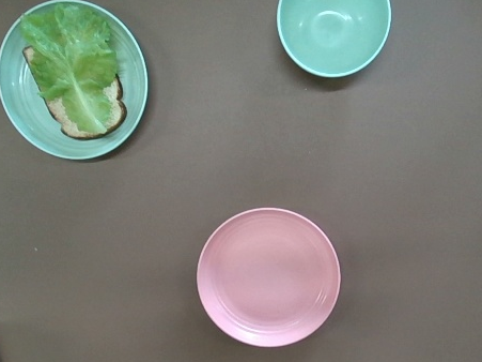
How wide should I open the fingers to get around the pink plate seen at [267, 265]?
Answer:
roughly 7.8 in
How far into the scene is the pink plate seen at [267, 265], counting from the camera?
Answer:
Looks like 23.3 in.
